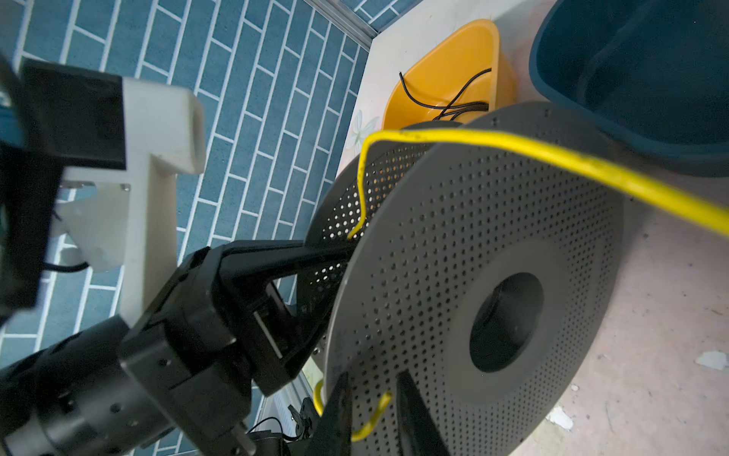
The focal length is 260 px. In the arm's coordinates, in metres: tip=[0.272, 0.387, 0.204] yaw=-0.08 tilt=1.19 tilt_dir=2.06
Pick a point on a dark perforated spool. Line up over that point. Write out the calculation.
Dark perforated spool: pixel (484, 216)
Where the gripper would land: (442, 380)
Gap right in the image ≈ 0.040 m
Gap up in the image ≈ 0.058 m
Image right, in the arm's axes = (cos(yaw), sin(yaw)) = (cos(-0.08), sin(-0.08)) = (0.997, -0.080)
Image up, in the arm's axes = (-sin(yaw), cos(yaw)) = (0.080, 0.997)
Move = gap right × image right + gap up × image up = 0.040 × (0.997, -0.080) + 0.058 × (0.080, 0.997) = (0.045, 0.055) m
Target = tip + move = (0.272, 0.387) + (0.045, 0.055) = (0.317, 0.442) m
Distance to move = √(0.045² + 0.055²) = 0.071 m
Lined up already (within 0.02 m)? 0.071 ≥ 0.02, so no
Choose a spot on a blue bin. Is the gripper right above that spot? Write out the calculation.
Blue bin: pixel (628, 60)
Where the gripper would land: (442, 380)
Gap right in the image ≈ 0.106 m
Gap up in the image ≈ 0.207 m
Image right, in the arm's axes = (cos(yaw), sin(yaw)) = (cos(-0.08), sin(-0.08)) = (0.997, -0.080)
Image up, in the arm's axes = (-sin(yaw), cos(yaw)) = (0.080, 0.997)
Move = gap right × image right + gap up × image up = 0.106 × (0.997, -0.080) + 0.207 × (0.080, 0.997) = (0.122, 0.198) m
Target = tip + move = (0.272, 0.387) + (0.122, 0.198) = (0.394, 0.585) m
Distance to move = √(0.122² + 0.198²) = 0.233 m
Lined up (within 0.02 m)? 0.233 ≥ 0.02, so no
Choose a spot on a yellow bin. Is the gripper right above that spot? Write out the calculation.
Yellow bin: pixel (469, 53)
Where the gripper would land: (442, 380)
Gap right in the image ≈ 0.010 m
Gap up in the image ≈ 0.303 m
Image right, in the arm's axes = (cos(yaw), sin(yaw)) = (cos(-0.08), sin(-0.08)) = (0.997, -0.080)
Image up, in the arm's axes = (-sin(yaw), cos(yaw)) = (0.080, 0.997)
Move = gap right × image right + gap up × image up = 0.010 × (0.997, -0.080) + 0.303 × (0.080, 0.997) = (0.034, 0.301) m
Target = tip + move = (0.272, 0.387) + (0.034, 0.301) = (0.306, 0.688) m
Distance to move = √(0.034² + 0.301²) = 0.303 m
Lined up (within 0.02 m)? 0.303 ≥ 0.02, so no
